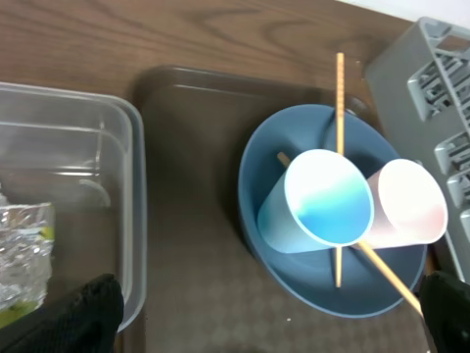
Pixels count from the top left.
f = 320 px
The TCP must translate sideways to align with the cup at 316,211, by four centimetres right.
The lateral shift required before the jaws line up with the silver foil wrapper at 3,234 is sixteen centimetres left.
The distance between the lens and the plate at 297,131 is thirty-three centimetres.
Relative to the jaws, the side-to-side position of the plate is three centimetres right.
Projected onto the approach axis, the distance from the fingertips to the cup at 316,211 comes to eighteen centimetres.
